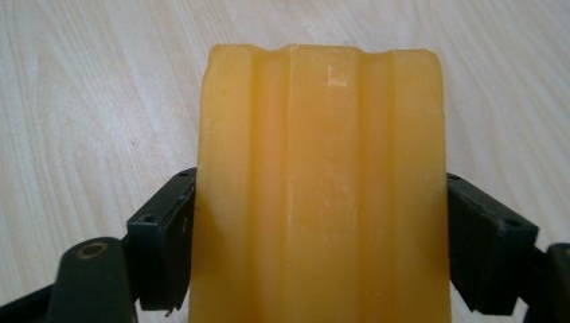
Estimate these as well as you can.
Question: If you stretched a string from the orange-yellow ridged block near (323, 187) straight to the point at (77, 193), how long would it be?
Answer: 12.4 centimetres

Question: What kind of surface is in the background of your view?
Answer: A pale wood-grain surface

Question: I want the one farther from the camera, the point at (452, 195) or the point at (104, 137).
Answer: The point at (104, 137)

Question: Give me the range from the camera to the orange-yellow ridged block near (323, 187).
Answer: 7.6 centimetres

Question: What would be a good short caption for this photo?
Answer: Gripper around a ridged orange-yellow block

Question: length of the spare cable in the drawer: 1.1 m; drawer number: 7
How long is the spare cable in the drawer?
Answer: 1.1 m

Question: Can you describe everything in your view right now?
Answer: A translucent-looking orange-yellow block with grooves running down its face fills the middle of the view. Black gripper fingers are on its left and right sides. Behind it is a pale surface with a wood grain pattern.

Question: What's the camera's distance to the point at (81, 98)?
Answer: 14.5 centimetres

